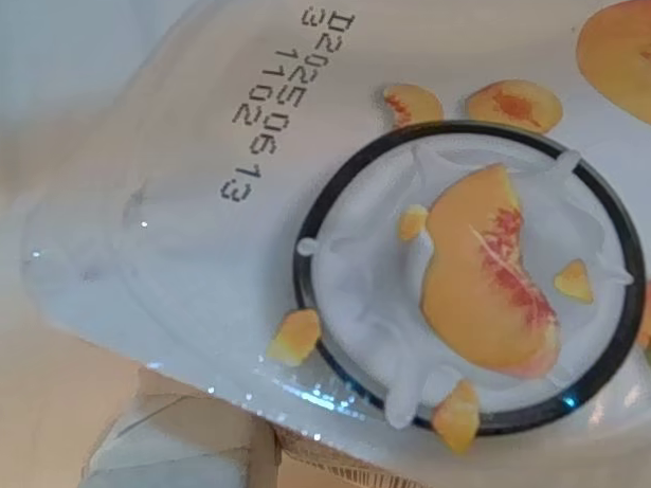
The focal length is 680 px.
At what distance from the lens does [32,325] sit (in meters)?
0.483

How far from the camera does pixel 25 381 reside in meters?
0.472

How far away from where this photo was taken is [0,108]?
0.556 metres

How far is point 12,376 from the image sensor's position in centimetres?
47.4
